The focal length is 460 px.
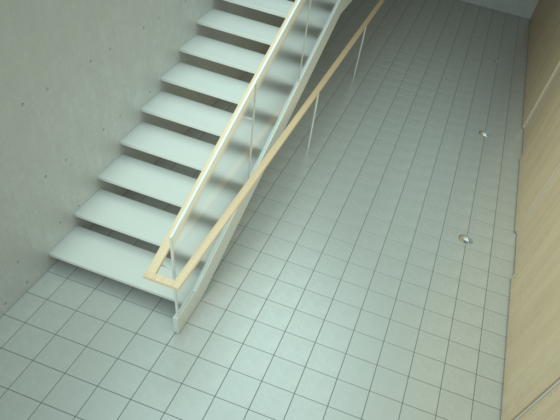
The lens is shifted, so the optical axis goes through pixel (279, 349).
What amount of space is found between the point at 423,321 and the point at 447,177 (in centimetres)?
293

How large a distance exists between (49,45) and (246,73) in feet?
15.8

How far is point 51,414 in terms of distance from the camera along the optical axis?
3852mm

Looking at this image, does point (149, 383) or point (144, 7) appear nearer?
point (149, 383)

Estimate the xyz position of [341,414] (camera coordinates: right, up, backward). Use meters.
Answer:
(0.55, -0.59, -4.19)

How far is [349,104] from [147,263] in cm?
498

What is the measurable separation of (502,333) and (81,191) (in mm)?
4717

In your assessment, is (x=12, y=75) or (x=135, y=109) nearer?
(x=12, y=75)

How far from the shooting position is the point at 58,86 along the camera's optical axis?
4.03m

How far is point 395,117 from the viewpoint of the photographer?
7.60m

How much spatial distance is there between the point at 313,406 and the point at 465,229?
348 cm

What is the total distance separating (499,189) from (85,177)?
5.55 metres

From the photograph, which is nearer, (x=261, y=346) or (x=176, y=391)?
(x=176, y=391)

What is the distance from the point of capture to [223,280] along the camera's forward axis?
4.98 m

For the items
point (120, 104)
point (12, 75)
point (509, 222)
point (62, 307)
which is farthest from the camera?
point (509, 222)

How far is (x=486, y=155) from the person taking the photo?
7.24m

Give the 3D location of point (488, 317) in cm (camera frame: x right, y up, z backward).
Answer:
(231, 35, -515)

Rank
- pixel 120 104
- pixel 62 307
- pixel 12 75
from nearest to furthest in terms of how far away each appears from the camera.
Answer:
pixel 12 75 < pixel 62 307 < pixel 120 104

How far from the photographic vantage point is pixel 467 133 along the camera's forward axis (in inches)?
298

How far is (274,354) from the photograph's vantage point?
14.7 feet

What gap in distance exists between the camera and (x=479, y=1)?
1147 centimetres

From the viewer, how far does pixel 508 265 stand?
18.8 ft

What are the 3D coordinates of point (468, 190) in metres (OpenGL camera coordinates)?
(2.67, 2.25, -6.59)
